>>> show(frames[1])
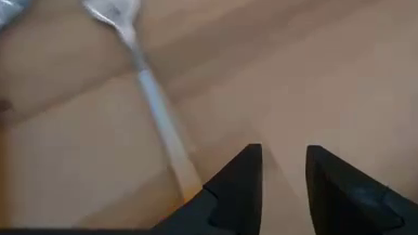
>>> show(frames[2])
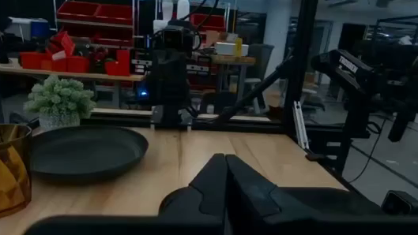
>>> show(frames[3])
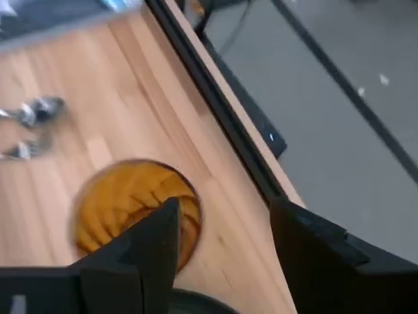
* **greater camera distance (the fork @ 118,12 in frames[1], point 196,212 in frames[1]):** The fork @ 118,12 in frames[1]
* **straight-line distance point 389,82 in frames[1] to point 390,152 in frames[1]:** 1.3 inches
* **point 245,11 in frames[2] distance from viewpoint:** 191.1 inches
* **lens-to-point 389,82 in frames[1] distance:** 6.2 inches
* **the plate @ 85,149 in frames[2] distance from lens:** 22.7 inches
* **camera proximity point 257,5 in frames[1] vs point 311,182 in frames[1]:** Point 311,182 in frames[1]
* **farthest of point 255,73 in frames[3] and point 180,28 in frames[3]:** Point 255,73 in frames[3]
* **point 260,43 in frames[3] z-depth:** 61.4 inches
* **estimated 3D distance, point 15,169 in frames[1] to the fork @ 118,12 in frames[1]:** 2.7 inches
